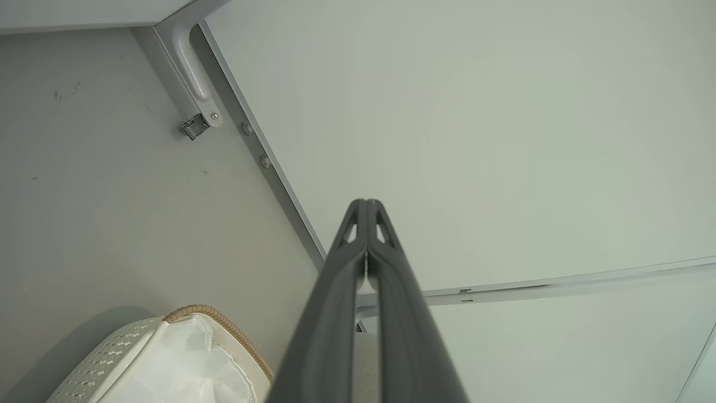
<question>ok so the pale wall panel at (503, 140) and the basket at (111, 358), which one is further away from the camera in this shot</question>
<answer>pale wall panel</answer>
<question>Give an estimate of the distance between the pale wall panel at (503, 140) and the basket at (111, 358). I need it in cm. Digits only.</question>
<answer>70</answer>
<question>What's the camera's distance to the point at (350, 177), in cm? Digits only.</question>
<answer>67</answer>
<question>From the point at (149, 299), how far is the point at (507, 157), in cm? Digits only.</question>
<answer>71</answer>
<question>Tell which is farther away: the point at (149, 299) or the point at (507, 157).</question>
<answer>point at (507, 157)</answer>
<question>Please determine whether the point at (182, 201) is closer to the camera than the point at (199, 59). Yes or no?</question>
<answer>yes</answer>
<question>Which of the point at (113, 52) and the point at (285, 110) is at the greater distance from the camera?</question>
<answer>point at (285, 110)</answer>
